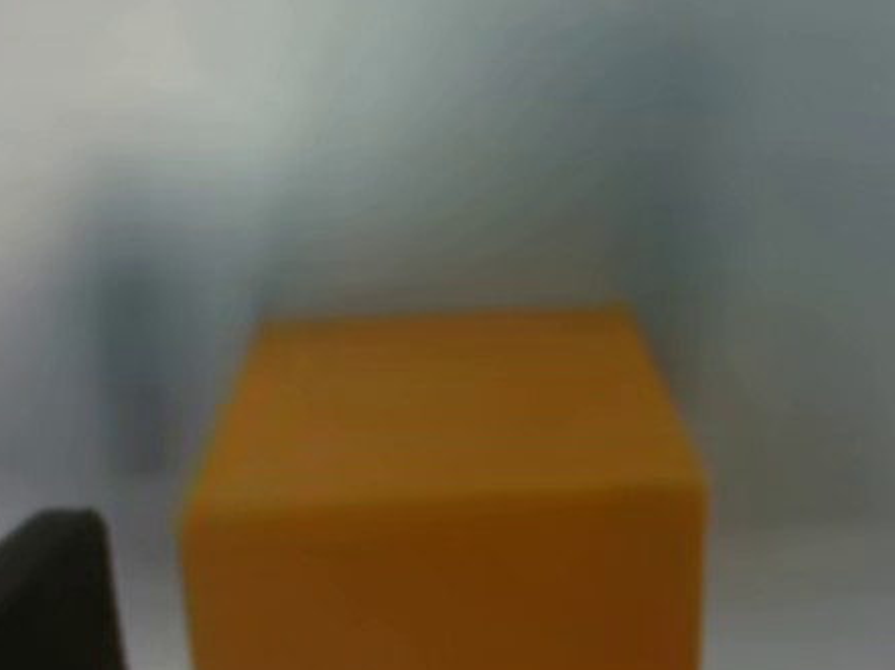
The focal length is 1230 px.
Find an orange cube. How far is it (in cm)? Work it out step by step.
Position in the image: (445, 508)
Edge pixels: (185, 518), (705, 518)
Apparent size = 705 - 185 = 520 px
Physical size ≈ 3.9 cm
Depth = focal length * physical size / apparent size = 1230 * 3.9 / 520 = 9.2 cm
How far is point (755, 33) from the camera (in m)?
0.128
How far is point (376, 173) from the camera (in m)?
0.130
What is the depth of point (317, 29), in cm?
12.6
